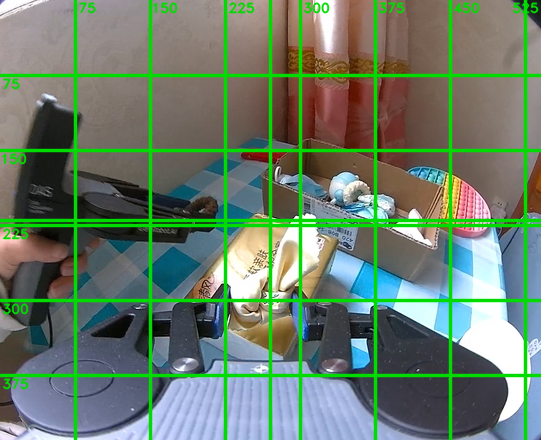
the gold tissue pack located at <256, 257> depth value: 223 millimeters
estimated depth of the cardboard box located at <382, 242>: 261 millimeters
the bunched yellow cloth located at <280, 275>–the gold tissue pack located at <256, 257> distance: 97 millimeters
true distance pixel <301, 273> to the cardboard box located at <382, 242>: 176 millimeters
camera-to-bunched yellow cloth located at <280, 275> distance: 128 millimeters
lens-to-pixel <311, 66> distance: 536 millimeters
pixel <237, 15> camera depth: 373 millimeters
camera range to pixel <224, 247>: 319 millimeters
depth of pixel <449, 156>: 883 millimeters
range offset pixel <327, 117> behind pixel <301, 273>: 397 millimeters
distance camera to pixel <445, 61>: 668 millimeters
